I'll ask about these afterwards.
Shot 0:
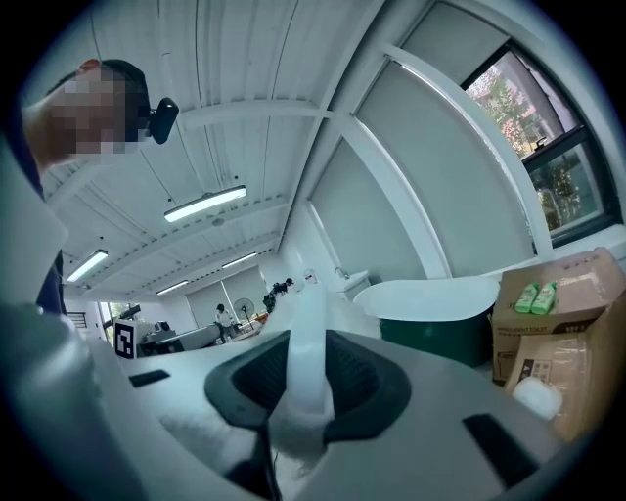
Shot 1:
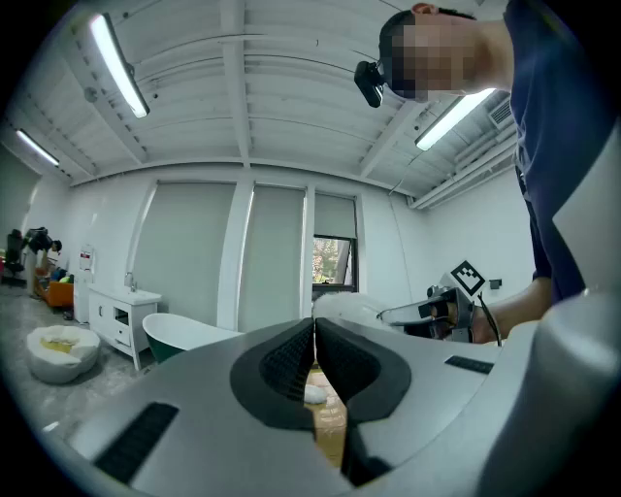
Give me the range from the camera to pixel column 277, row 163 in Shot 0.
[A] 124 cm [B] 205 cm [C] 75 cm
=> B
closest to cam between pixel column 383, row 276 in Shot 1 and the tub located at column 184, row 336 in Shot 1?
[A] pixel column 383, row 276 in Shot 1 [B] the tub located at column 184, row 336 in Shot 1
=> B
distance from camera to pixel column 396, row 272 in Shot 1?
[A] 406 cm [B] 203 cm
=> B
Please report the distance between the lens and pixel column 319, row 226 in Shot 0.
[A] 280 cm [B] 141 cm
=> A
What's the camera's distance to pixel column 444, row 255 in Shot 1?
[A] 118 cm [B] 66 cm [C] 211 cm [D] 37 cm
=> C
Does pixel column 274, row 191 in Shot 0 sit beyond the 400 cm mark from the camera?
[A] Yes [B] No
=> B
